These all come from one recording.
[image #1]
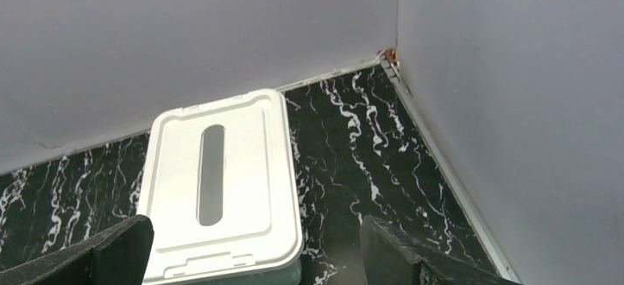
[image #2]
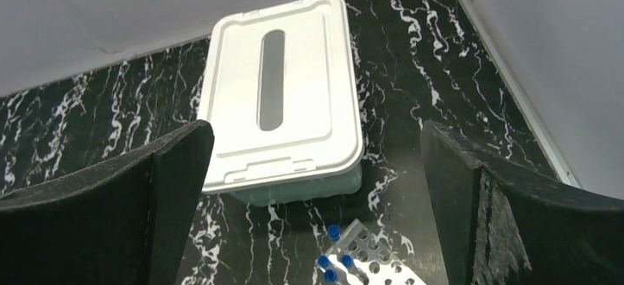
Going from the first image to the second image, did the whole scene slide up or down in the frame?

up

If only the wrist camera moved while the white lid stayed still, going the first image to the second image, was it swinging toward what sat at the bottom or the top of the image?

the bottom

